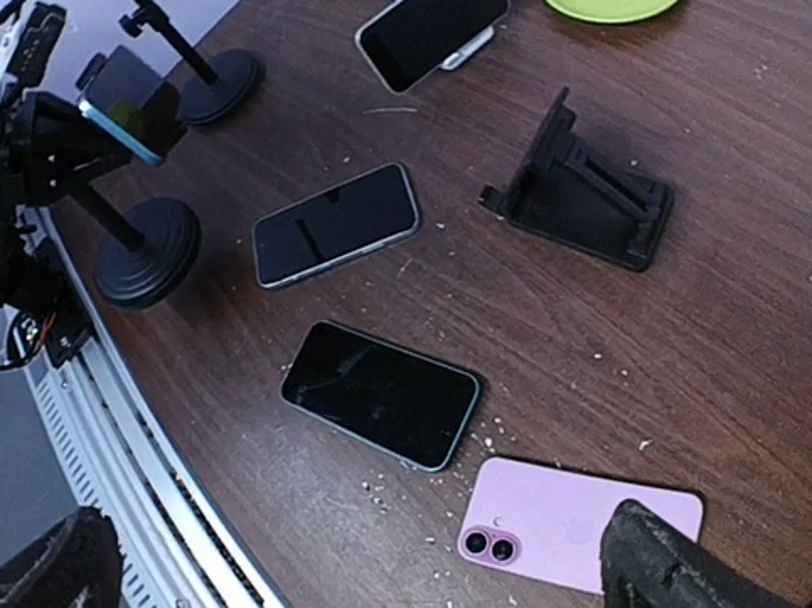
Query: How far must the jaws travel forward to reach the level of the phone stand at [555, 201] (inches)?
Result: 12.5
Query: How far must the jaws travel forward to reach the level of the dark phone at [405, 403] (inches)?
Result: 9.5
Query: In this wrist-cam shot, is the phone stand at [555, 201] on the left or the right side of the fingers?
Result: right
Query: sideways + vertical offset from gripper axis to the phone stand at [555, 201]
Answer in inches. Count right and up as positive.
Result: [5.9, -1.9]
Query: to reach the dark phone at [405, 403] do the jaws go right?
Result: yes
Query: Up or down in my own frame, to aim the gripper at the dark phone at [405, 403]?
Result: down
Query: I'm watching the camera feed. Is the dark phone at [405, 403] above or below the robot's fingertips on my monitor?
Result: above
